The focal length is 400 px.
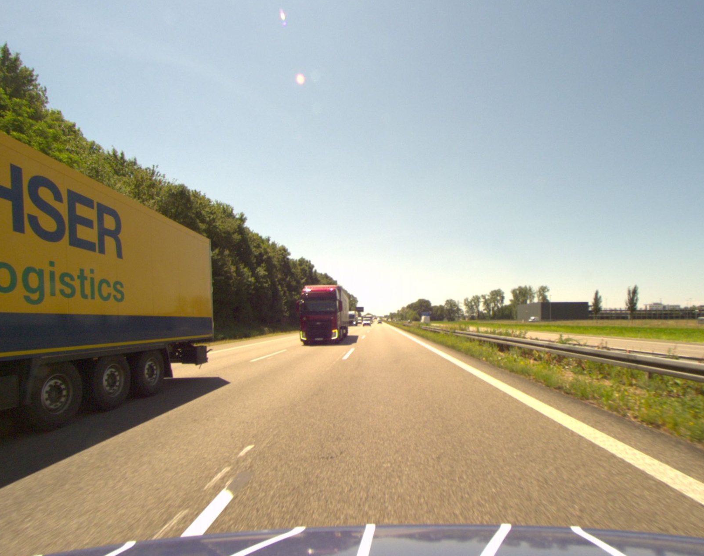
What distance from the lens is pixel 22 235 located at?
5.65 m

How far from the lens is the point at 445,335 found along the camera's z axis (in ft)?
91.4

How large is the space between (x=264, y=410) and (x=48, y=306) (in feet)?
12.0

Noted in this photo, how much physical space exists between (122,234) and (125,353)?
2214 millimetres

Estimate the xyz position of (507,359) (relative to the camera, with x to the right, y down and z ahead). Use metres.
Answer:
(5.33, 2.76, 13.06)

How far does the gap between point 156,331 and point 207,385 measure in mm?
2648

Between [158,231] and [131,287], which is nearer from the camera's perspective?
[131,287]

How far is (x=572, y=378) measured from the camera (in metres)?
9.55

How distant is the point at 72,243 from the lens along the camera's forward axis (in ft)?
21.6

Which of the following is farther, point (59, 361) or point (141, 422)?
point (141, 422)

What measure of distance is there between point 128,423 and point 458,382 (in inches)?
279

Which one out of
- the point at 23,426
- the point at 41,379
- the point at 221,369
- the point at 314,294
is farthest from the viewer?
the point at 314,294

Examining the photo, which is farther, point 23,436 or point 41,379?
point 23,436

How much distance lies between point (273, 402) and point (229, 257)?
37.4 meters

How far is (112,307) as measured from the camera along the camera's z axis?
7.35 meters

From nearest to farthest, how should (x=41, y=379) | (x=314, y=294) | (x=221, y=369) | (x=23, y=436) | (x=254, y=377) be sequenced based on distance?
(x=41, y=379) → (x=23, y=436) → (x=254, y=377) → (x=221, y=369) → (x=314, y=294)

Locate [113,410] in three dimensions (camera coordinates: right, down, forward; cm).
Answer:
(-428, 240, 719)

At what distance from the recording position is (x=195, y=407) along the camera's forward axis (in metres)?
7.94

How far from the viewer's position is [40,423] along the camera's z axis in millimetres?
5671

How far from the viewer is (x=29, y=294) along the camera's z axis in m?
5.65

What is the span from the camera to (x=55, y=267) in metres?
6.16

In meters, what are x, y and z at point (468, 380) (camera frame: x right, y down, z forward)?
(3.07, 2.66, 10.00)

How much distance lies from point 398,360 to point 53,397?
36.6 feet
